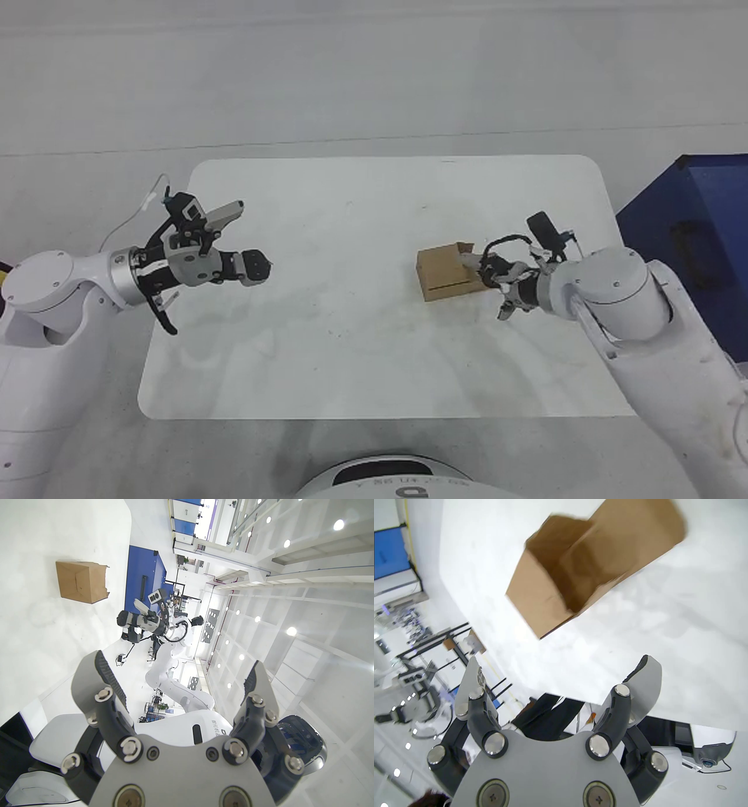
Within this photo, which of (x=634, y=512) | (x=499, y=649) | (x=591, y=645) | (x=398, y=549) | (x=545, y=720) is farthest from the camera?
(x=398, y=549)

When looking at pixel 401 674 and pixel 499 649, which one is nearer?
pixel 401 674

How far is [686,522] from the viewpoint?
102 mm

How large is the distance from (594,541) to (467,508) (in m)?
0.293

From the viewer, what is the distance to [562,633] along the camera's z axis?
0.293 meters

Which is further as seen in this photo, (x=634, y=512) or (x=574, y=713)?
(x=574, y=713)

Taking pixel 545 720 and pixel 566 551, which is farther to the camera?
pixel 545 720

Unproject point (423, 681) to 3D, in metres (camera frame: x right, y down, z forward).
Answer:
(-0.367, 0.091, 0.408)

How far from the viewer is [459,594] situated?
1.803ft

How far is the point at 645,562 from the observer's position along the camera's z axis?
5.52 inches

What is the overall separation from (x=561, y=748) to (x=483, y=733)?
0.034 metres

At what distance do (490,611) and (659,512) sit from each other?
455mm

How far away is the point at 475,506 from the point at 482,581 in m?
0.166

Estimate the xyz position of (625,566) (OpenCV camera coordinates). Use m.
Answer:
(0.088, -0.096, 0.155)

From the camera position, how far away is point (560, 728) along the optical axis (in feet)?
3.001

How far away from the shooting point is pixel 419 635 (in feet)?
11.854

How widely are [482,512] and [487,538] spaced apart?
4.3 centimetres

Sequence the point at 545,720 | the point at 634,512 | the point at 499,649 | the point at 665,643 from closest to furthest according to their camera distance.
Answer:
the point at 634,512 → the point at 665,643 → the point at 499,649 → the point at 545,720

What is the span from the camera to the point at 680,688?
0.180 metres

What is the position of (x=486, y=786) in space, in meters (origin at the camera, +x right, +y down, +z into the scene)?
(-0.021, 0.047, 0.047)

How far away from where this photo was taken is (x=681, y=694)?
0.183 metres

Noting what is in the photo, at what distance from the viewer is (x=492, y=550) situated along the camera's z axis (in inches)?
11.59

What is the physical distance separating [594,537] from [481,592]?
0.379 m
